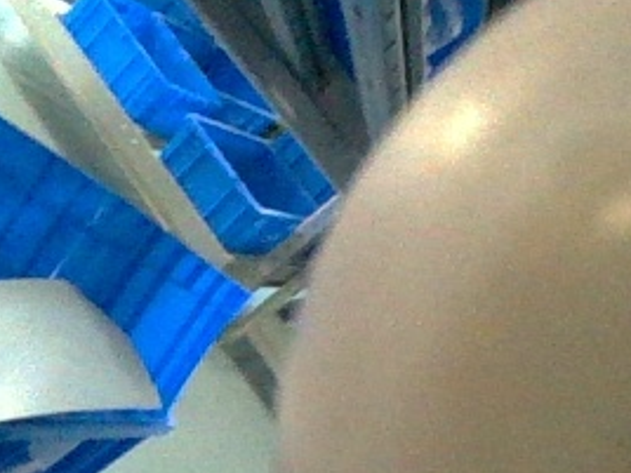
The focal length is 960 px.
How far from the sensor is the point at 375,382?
6.1 centimetres

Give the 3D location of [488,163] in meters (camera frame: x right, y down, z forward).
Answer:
(0.011, -0.005, 0.062)

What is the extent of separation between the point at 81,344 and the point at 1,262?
88 mm

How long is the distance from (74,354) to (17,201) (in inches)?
4.74

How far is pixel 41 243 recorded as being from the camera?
2.030 feet

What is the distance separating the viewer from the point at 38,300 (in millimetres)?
585

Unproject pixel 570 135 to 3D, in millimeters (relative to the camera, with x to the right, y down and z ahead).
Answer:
(16, -6, 59)

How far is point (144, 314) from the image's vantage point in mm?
655

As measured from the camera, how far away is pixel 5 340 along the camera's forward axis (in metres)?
0.542

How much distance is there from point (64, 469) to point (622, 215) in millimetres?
770

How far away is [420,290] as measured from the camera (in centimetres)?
6.1

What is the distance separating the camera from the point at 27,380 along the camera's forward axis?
529mm

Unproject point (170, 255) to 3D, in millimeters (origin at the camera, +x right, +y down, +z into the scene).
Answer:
(-98, 13, 645)

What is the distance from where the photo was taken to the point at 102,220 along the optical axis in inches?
24.48

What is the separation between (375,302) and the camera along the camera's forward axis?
0.063 metres
